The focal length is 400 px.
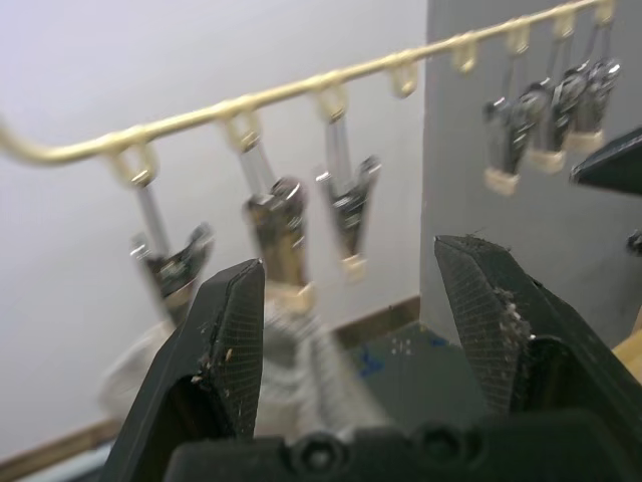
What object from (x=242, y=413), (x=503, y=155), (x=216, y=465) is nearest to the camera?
(x=216, y=465)

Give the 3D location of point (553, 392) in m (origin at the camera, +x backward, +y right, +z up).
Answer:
(-0.067, 0.037, -0.026)

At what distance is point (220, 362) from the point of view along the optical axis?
67mm

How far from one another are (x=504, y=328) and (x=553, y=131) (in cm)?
22.3

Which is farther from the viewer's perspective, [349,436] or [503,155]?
[503,155]

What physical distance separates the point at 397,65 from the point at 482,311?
16.2cm

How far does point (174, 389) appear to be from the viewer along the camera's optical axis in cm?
6.3

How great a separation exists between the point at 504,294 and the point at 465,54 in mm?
225

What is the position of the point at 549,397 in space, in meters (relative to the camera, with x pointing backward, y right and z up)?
(-0.068, 0.036, -0.027)

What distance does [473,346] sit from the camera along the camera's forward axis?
8.4 cm

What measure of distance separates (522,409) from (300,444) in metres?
0.039

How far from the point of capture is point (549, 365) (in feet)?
0.216

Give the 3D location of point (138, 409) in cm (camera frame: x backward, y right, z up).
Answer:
(-6.1, -3.0, -2.7)

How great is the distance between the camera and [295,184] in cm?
17.8

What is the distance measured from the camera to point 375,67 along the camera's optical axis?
0.200 metres

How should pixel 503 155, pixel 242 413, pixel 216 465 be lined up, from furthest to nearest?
1. pixel 503 155
2. pixel 242 413
3. pixel 216 465

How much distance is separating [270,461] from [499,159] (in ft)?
0.780

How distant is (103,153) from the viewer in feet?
0.480

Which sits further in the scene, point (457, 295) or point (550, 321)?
point (457, 295)

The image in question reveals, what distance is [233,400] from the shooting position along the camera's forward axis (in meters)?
0.071

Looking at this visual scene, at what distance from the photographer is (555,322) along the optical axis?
0.067 m
